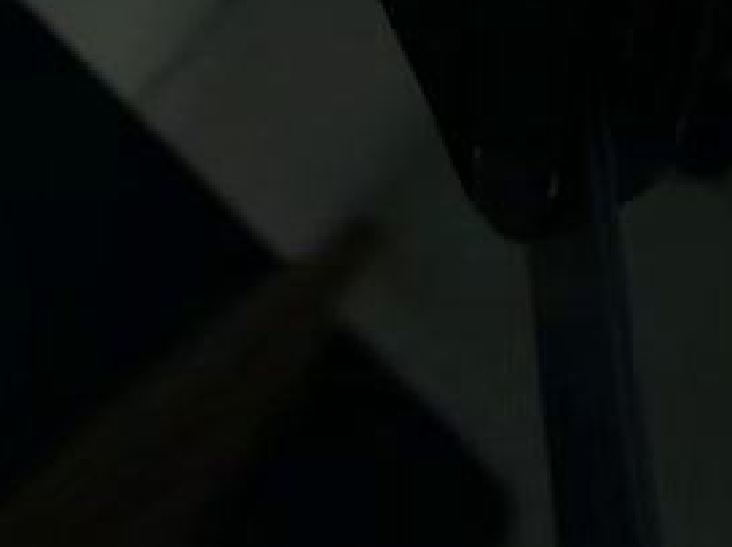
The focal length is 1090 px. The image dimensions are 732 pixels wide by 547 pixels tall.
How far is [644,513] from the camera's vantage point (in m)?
0.082

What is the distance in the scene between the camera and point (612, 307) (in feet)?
0.294

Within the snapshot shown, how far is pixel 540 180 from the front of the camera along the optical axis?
0.282 ft

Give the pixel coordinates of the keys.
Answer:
(618, 465)

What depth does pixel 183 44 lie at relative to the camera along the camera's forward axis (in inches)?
27.97

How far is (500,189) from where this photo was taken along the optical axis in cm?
9.0
